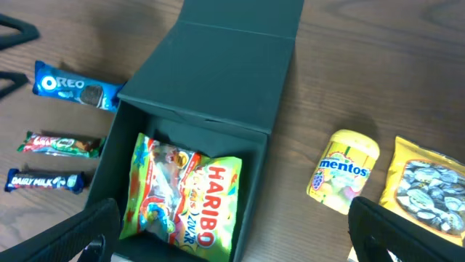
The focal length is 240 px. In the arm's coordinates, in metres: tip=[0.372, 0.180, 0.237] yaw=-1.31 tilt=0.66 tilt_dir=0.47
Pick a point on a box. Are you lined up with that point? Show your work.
Box: pixel (200, 94)
Going straight down, the gripper lands at: (257, 193)
Offset right in the image ≈ -0.067 m
Offset up in the image ≈ 0.121 m
Image right, in the arm's axes = (cos(yaw), sin(yaw)) = (cos(-1.31), sin(-1.31)) = (0.258, -0.966)
Image up, in the arm's axes = (-sin(yaw), cos(yaw)) = (0.966, 0.258)
Move = offset right × image right + offset up × image up = -0.067 × (0.258, -0.966) + 0.121 × (0.966, 0.258) = (0.100, 0.096) m
Goal = tip + move = (0.372, 0.180) + (0.100, 0.096) = (0.472, 0.276) m
Length of the move = √(0.100² + 0.096²) = 0.139 m
Lined up (within 0.02 m)? 0.139 ≥ 0.02, so no
